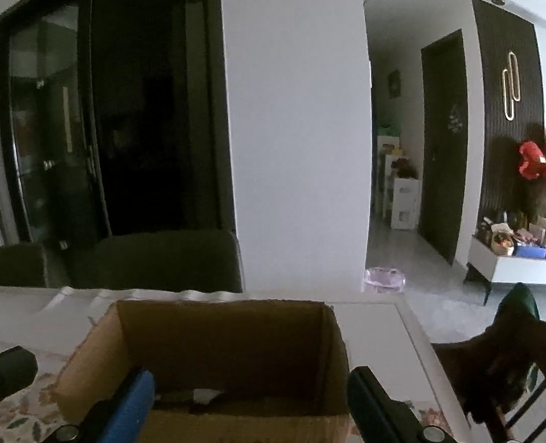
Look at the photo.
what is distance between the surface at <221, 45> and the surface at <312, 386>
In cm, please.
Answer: 130.1 cm
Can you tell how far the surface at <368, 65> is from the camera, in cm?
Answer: 117.9 cm
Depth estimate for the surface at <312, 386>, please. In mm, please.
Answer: 323 mm
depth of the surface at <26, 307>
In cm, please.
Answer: 56.9 cm
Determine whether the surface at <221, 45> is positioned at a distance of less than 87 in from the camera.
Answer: Yes
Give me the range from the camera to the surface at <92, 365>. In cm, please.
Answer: 23.5 cm
